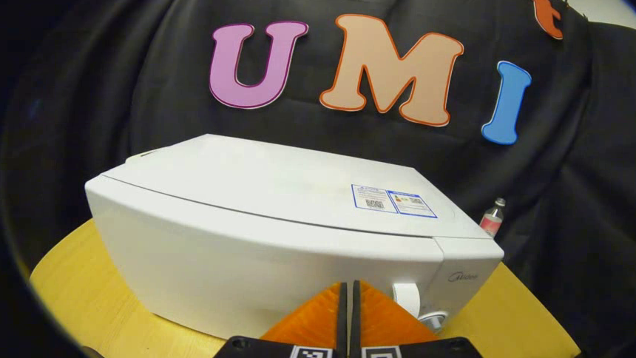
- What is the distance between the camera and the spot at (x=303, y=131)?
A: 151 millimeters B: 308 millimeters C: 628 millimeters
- C: 628 millimeters
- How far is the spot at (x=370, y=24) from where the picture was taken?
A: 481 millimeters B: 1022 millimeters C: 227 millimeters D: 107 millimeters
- A: 481 millimeters
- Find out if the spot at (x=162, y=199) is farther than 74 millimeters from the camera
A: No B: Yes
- B: Yes
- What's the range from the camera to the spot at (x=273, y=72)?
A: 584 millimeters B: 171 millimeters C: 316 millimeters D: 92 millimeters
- A: 584 millimeters
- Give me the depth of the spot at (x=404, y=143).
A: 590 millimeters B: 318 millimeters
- A: 590 millimeters
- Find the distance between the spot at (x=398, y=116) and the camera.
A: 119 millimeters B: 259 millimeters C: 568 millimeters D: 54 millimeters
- C: 568 millimeters
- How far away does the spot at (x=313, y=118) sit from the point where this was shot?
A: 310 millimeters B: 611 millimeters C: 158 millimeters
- B: 611 millimeters
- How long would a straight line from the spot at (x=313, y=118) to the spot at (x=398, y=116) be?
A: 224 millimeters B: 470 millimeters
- A: 224 millimeters
